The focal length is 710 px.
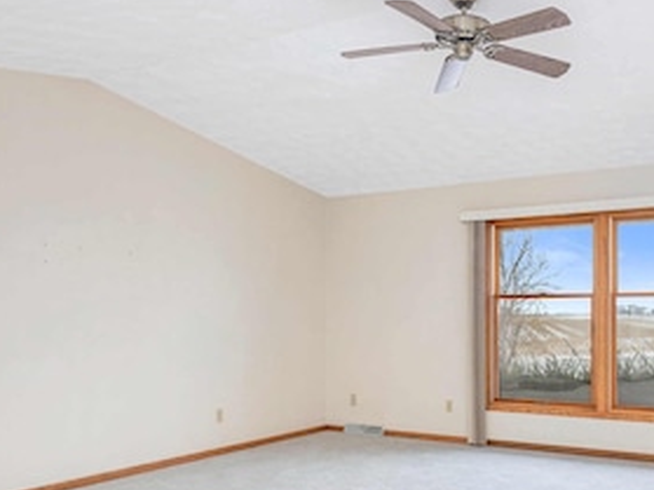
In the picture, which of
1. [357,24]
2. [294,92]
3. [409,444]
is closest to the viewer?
[357,24]

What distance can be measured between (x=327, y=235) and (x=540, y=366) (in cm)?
257

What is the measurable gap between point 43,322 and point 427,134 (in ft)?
10.1

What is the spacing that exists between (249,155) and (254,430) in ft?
8.08

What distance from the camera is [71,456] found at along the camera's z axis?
5293 mm

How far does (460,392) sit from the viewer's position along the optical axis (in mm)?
6332

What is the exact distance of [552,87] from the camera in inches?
182

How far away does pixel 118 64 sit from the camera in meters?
5.13

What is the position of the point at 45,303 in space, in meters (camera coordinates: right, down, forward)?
(-1.87, 0.43, 5.27)

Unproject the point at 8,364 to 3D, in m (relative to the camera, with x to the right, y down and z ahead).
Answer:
(-2.03, 0.81, 5.04)

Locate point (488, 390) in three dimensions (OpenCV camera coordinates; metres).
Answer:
(1.48, 1.33, 6.20)

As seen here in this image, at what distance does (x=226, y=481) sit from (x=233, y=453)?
3.30 ft

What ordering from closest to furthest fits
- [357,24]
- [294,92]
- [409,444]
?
[357,24]
[294,92]
[409,444]

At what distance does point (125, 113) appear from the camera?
5.83 meters

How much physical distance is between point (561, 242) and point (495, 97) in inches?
71.4

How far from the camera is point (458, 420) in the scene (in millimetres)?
6329

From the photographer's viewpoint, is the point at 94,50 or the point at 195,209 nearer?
the point at 94,50

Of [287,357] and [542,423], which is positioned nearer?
[542,423]

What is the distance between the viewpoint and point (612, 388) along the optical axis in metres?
5.48

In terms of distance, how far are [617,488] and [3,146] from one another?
464 centimetres

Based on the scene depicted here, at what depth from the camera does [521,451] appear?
19.1 feet

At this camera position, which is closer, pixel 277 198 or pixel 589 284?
pixel 589 284

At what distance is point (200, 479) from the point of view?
17.4 ft
